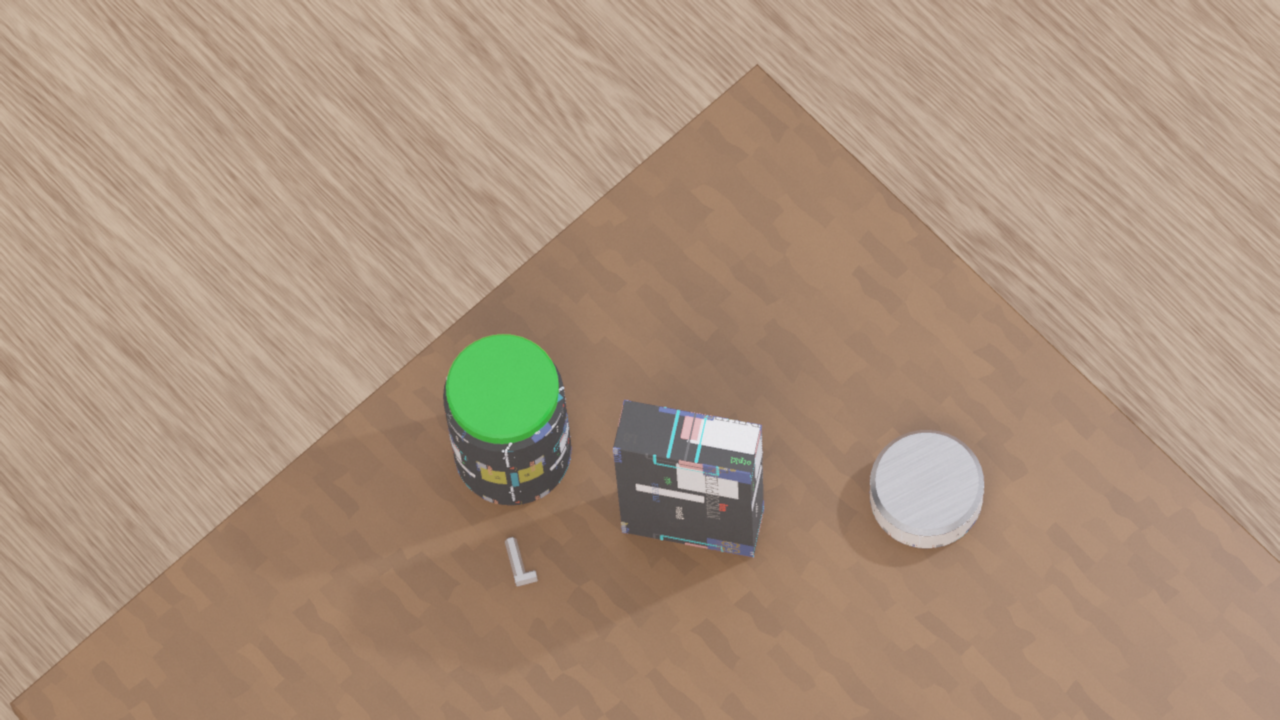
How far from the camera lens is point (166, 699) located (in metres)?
3.57

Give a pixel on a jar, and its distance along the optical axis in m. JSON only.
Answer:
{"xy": [507, 420], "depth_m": 3.494}

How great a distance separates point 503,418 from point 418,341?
1103 mm

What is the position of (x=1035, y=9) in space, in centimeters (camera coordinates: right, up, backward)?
(38.9, 34.5, -470.1)

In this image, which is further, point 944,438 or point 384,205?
point 384,205

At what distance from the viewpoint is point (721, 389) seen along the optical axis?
364.6 centimetres

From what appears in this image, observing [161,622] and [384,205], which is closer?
[161,622]

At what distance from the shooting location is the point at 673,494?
350.4cm

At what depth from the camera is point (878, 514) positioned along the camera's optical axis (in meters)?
3.58

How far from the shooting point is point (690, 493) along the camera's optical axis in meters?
3.49

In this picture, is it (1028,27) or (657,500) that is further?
(1028,27)

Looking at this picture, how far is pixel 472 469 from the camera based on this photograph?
3.56 m

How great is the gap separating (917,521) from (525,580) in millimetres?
297

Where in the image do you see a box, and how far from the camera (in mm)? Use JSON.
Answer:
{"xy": [689, 477], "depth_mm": 3464}

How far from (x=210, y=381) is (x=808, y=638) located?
3.814ft

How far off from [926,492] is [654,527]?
205 millimetres

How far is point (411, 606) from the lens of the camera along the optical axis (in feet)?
11.77

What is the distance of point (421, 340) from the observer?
459.0cm

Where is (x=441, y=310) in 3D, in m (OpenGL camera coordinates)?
(-0.191, 0.048, -4.601)
